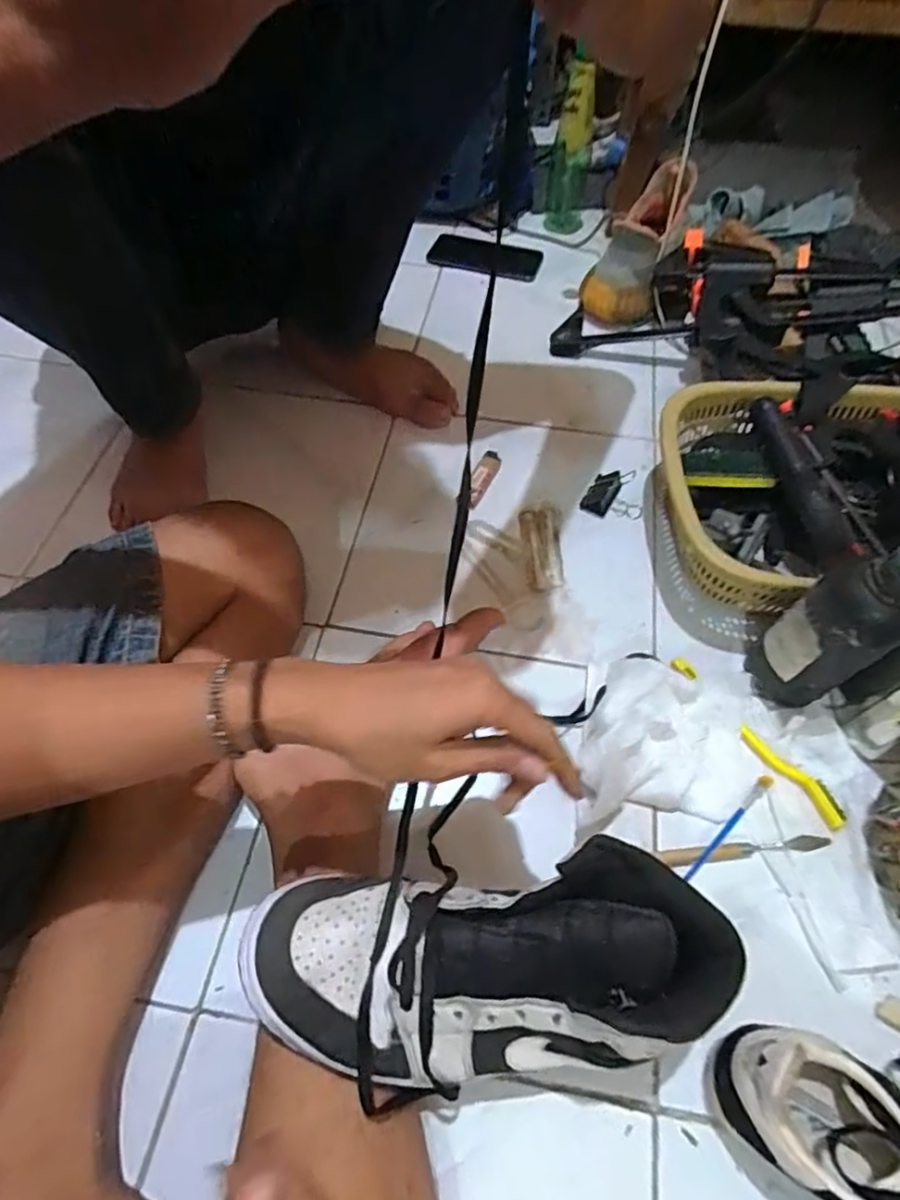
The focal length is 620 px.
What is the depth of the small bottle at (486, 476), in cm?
67.1
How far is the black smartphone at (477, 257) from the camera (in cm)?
89.0
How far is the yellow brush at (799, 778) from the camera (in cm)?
49.4
